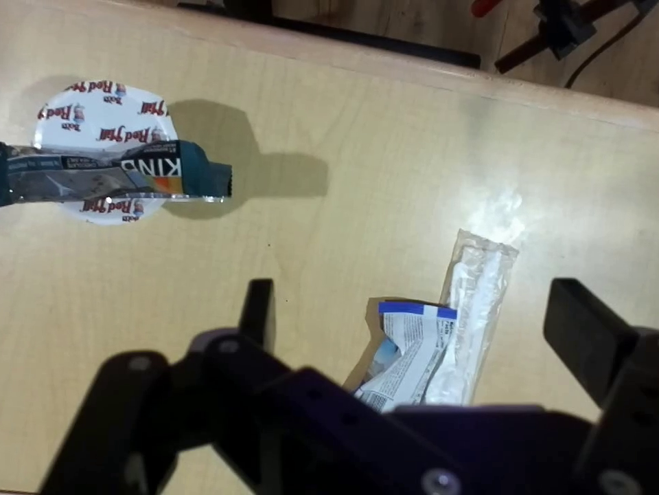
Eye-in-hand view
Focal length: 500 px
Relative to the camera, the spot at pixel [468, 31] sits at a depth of 49.0 in.
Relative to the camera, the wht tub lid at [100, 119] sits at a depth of 13.1 in.
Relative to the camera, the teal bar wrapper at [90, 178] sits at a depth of 12.5 in.
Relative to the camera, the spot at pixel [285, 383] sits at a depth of 3.7 in.
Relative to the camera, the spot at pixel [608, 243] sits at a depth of 18.3 in.
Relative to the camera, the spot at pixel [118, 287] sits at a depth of 17.0 in.
